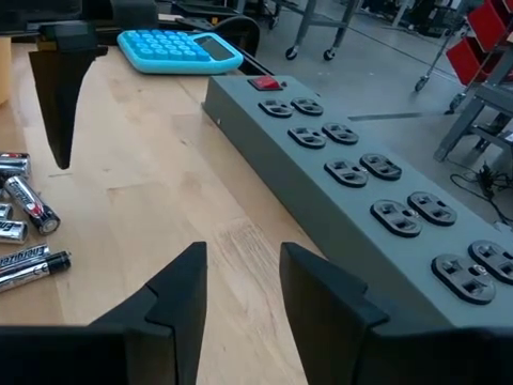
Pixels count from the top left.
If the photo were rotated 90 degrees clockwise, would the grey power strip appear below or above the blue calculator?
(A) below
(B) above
A
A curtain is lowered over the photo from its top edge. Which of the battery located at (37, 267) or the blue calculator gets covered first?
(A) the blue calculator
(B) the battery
A
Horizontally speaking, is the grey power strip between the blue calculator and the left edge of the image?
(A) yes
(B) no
B
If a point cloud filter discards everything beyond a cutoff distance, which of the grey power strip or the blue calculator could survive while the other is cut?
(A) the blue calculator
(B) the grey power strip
B
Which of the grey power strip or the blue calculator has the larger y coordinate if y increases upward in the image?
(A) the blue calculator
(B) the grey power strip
A
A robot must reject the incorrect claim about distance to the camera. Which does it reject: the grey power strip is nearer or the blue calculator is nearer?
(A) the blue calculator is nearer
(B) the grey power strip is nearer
A
